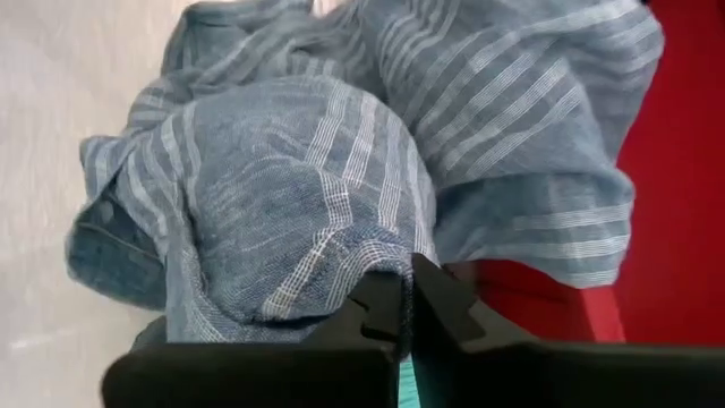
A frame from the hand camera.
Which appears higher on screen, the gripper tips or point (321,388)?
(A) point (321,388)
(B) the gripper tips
(B) the gripper tips
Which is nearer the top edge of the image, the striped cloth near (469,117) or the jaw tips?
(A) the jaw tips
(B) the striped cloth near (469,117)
(B) the striped cloth near (469,117)
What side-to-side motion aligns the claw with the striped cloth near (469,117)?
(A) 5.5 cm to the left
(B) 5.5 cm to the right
(B) 5.5 cm to the right
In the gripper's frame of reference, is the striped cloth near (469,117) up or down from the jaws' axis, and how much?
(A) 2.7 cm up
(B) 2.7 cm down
(A) 2.7 cm up
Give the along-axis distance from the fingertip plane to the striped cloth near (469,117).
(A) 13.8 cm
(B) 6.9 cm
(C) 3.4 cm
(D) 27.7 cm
(A) 13.8 cm
